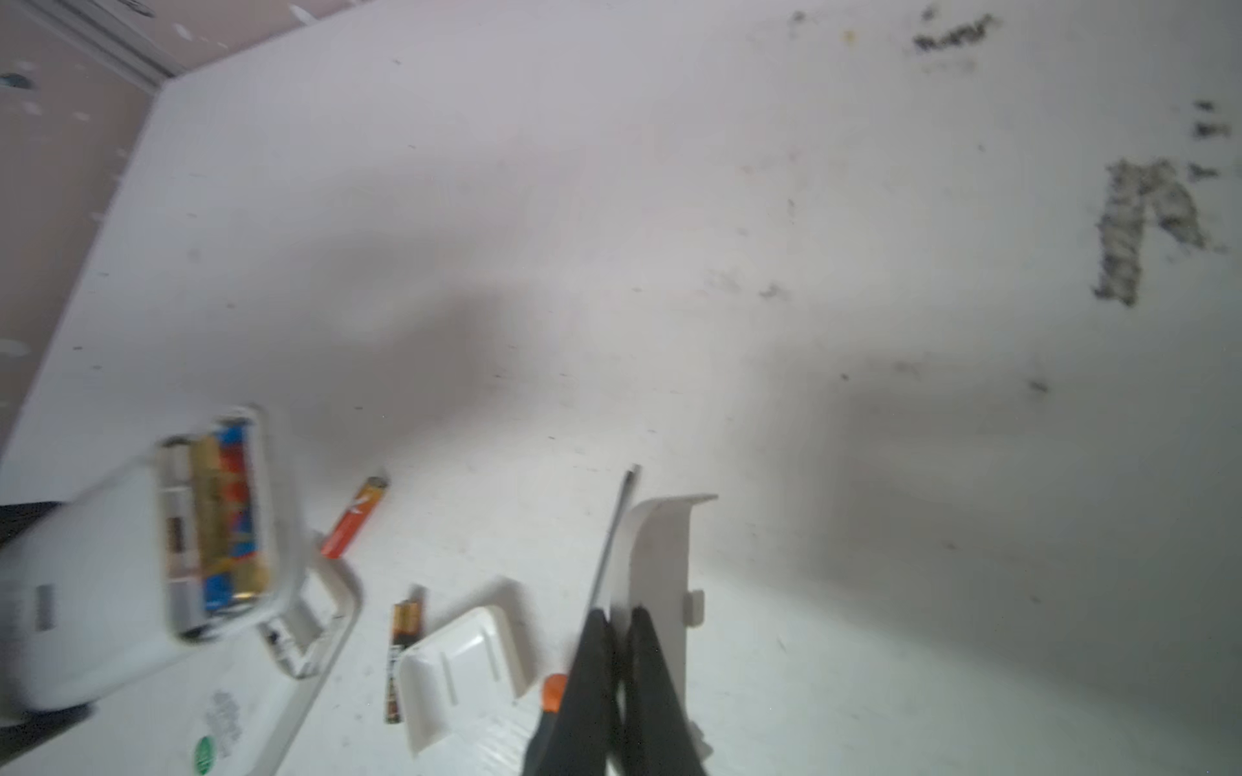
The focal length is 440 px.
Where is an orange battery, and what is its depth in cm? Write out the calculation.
Position in the image: (372, 489)
Edges: (326, 557), (382, 476)
Size in pixels = √((382 - 326)² + (557 - 476)²) = 98 px
Real size ≈ 4.7 cm
Depth = focal length × real size / size in pixels = 440 × 4.7 / 98 = 21.1 cm
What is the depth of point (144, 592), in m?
0.112
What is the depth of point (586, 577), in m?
0.174
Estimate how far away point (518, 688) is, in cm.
16.8
